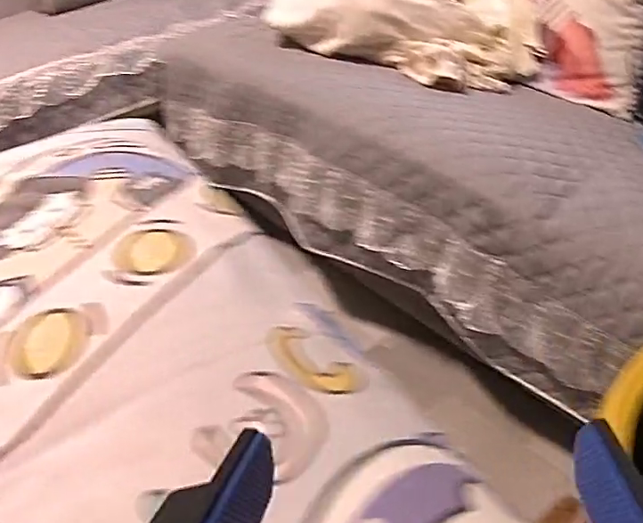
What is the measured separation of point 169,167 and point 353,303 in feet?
2.355

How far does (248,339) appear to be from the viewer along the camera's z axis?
28.4 centimetres

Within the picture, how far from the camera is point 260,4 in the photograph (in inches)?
55.68

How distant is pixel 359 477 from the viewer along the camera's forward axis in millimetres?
220

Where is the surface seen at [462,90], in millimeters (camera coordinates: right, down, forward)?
(237, -302, 903)

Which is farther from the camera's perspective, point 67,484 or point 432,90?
point 432,90

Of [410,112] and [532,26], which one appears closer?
[410,112]

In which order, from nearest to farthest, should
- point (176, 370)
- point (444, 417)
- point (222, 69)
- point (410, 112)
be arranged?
point (176, 370)
point (410, 112)
point (444, 417)
point (222, 69)

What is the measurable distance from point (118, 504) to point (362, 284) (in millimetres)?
957

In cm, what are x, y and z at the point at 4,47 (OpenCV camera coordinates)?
(-93.5, -61.0, 129.4)

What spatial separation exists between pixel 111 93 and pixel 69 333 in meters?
1.064

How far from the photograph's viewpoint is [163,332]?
0.286 meters

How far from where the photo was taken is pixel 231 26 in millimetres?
1213

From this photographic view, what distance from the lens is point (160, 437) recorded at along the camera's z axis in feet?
0.770

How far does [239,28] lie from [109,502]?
117.3cm

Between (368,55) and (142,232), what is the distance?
765 millimetres

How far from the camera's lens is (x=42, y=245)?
13.71 inches

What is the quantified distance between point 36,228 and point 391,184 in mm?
531

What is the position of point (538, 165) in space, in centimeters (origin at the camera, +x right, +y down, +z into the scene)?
(29.3, -13.6, 70.3)

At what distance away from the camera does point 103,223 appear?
0.364m

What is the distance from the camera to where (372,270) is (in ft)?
2.959

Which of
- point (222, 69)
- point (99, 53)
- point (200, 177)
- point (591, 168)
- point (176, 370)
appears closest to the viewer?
point (176, 370)

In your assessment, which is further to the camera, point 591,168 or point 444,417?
point 444,417
